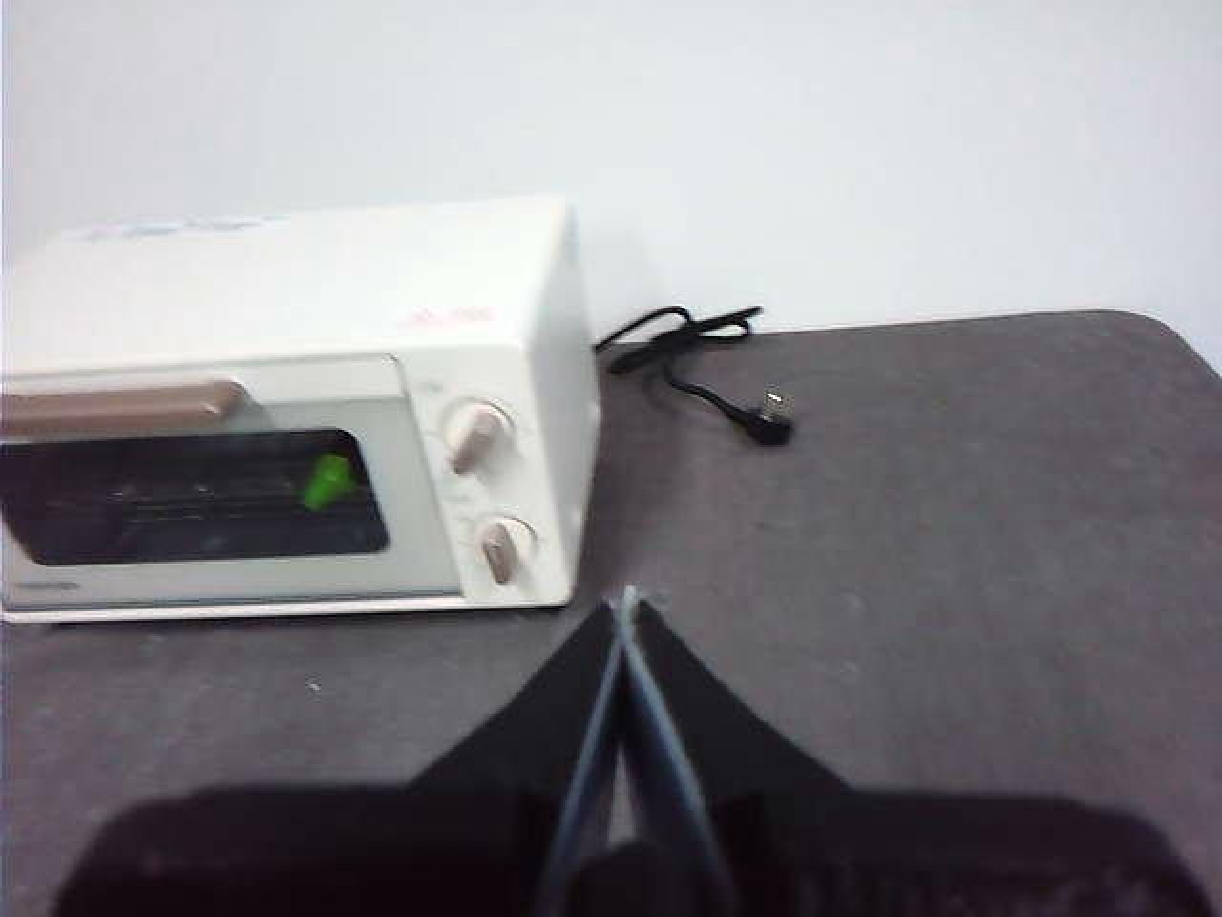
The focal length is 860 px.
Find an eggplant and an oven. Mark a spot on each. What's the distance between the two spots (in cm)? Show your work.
Eggplant: at (331, 482), depth ≈ 47.8 cm
Oven: at (287, 411), depth ≈ 43.5 cm
Difference across the image ≈ 3.8 cm
Depth difference = 47.8 − 43.5 = 4.3 cm
Total distance = √(difference across the image² + depth difference²) = √(3.8² + 4.3²) = 5.7 cm
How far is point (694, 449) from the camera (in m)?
0.666
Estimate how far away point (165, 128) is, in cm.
72.0
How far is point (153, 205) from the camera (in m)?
0.758
